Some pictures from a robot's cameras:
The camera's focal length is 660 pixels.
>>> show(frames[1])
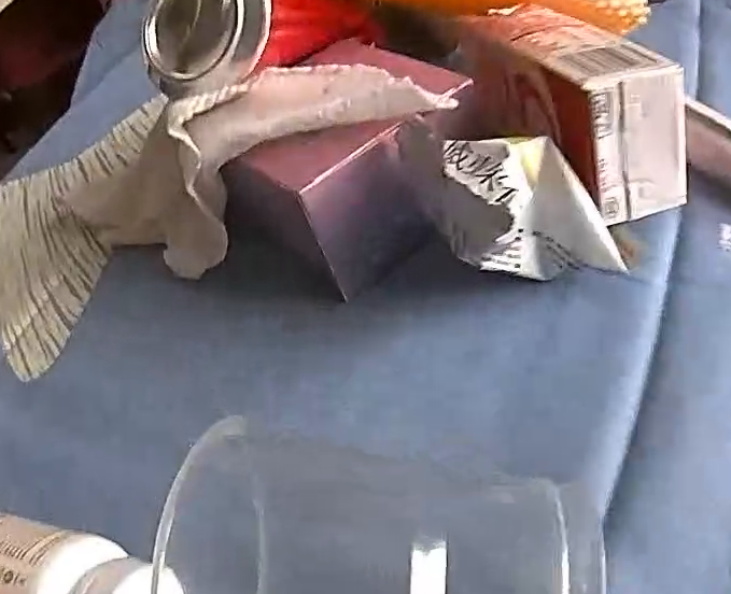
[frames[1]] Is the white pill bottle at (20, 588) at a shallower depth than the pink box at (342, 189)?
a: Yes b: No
a: Yes
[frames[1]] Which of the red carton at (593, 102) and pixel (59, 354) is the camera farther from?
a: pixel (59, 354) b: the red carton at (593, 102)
a: pixel (59, 354)
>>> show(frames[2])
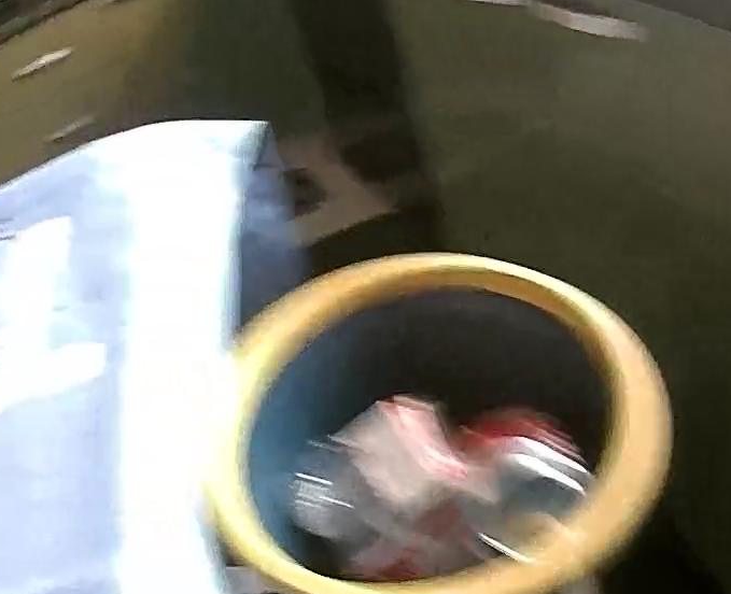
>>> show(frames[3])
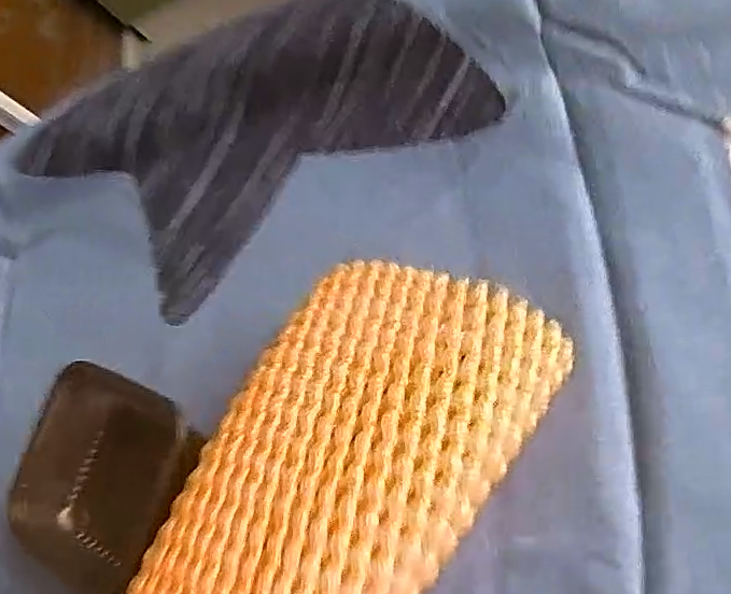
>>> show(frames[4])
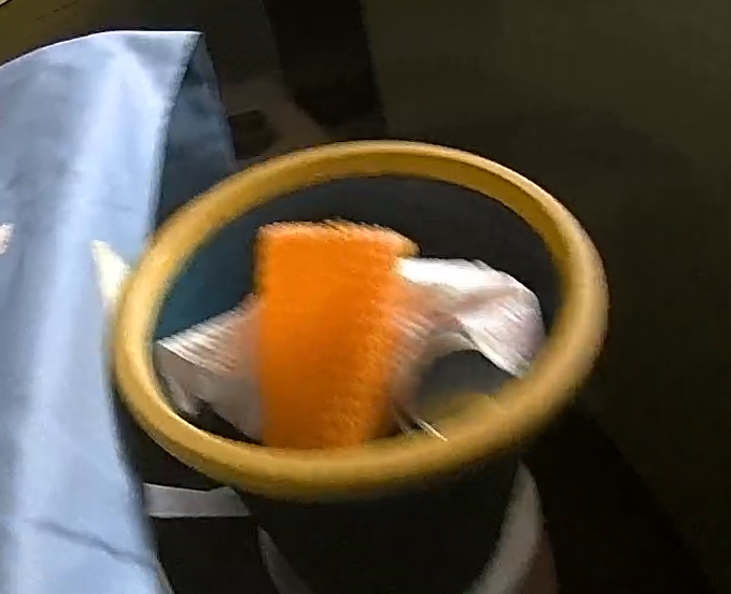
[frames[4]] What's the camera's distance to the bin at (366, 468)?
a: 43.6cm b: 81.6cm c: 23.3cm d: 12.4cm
c: 23.3cm
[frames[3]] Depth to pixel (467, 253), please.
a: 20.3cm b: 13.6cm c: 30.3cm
a: 20.3cm
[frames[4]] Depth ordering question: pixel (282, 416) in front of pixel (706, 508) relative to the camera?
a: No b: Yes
b: Yes
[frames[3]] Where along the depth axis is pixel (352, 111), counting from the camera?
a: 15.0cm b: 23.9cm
b: 23.9cm
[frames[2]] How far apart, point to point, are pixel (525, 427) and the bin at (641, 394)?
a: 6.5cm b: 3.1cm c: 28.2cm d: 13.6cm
a: 6.5cm
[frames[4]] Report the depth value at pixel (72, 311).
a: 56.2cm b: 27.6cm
b: 27.6cm
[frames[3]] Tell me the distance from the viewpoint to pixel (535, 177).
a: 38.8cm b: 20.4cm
b: 20.4cm
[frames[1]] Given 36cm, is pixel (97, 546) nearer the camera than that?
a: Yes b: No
a: Yes
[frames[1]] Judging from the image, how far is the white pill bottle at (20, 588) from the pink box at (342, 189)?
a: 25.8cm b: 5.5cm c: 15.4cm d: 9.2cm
c: 15.4cm
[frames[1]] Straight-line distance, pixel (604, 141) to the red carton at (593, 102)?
1.4cm.
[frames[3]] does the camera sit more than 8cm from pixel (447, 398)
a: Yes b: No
a: Yes
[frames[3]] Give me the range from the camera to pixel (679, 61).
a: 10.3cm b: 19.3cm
b: 19.3cm
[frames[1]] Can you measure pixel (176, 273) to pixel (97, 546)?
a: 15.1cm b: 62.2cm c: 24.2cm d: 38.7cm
a: 15.1cm
